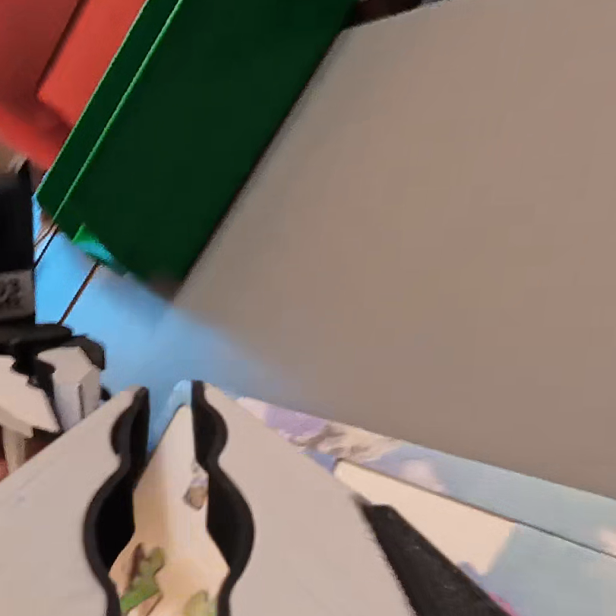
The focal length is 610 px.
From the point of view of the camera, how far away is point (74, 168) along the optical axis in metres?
0.601

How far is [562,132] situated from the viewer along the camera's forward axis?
0.261 meters

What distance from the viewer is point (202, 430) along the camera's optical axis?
0.124 meters

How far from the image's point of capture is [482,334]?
22.6 cm

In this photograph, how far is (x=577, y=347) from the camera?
0.197 meters

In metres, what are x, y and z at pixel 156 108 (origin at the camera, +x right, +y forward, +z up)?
(-0.106, 0.431, 0.123)

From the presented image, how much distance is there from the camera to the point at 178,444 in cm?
33.0

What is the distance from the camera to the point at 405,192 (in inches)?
12.32

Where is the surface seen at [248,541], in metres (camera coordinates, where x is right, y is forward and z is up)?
(-0.009, 0.085, -0.035)

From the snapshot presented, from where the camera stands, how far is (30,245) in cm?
34.2

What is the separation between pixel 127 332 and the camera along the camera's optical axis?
1.638ft
